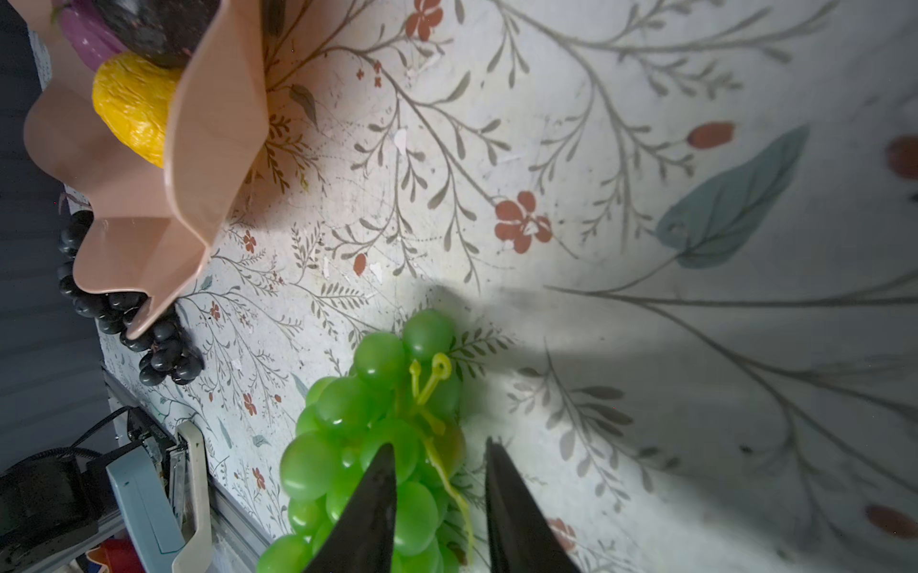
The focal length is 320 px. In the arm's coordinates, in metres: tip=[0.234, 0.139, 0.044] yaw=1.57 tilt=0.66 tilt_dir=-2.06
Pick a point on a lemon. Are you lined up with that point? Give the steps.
Lemon: pixel (135, 86)
Going straight down, the gripper lands at: (490, 406)
Gap right in the picture ≈ -0.152 m
Gap up in the picture ≈ 0.121 m
Picture right, in the arm's axes = (cos(yaw), sin(yaw)) = (cos(1.57), sin(1.57)) = (0.001, 1.000)
Picture up, in the arm's axes = (-sin(yaw), cos(yaw)) = (-1.000, 0.001)
Move = gap right × picture right + gap up × picture up = -0.152 × (0.001, 1.000) + 0.121 × (-1.000, 0.001) = (-0.121, -0.152) m
New position = tip + move = (0.234, 0.139) + (-0.121, -0.152) = (0.113, -0.013) m
Length of the move = √((-0.121)² + (-0.152)²) = 0.194 m
Lined up (within 0.02 m)? 0.194 ≥ 0.02, so no
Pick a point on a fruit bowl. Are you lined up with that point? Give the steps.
Fruit bowl: pixel (132, 239)
Going straight down, the gripper lands at: (490, 406)
Gap right in the picture ≈ -0.220 m
Gap up in the picture ≈ 0.054 m
Picture right, in the arm's axes = (cos(yaw), sin(yaw)) = (cos(1.57), sin(1.57)) = (0.001, 1.000)
Picture up, in the arm's axes = (-sin(yaw), cos(yaw)) = (-1.000, 0.001)
Move = gap right × picture right + gap up × picture up = -0.220 × (0.001, 1.000) + 0.054 × (-1.000, 0.001) = (-0.054, -0.220) m
New position = tip + move = (0.234, 0.139) + (-0.054, -0.220) = (0.180, -0.081) m
Length of the move = √((-0.054)² + (-0.220)²) = 0.227 m
Lined up (within 0.02 m)? 0.227 ≥ 0.02, so no
